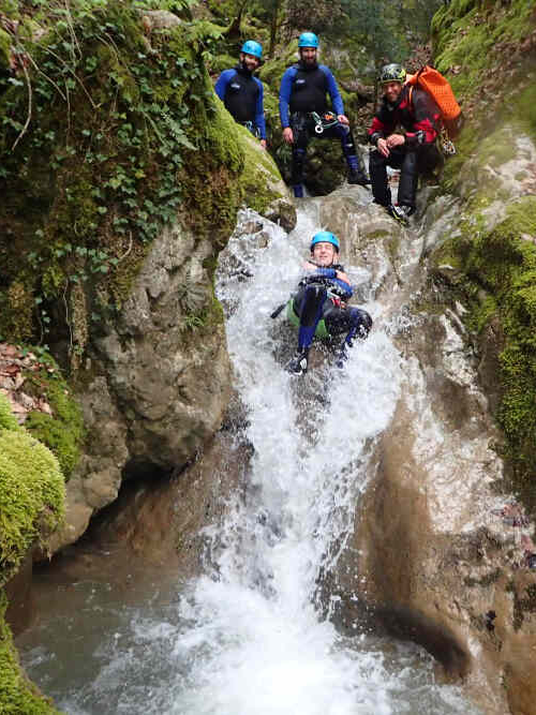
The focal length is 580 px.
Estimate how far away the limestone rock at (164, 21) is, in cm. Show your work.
Opposite edges: (143, 21), (182, 21)
Physical size ≈ 37.9 cm
Size in pixels = 182 - 143 = 39 px
Depth = focal length * physical size / size in pixels = 580 * 37.9 / 39 = 563.6 cm
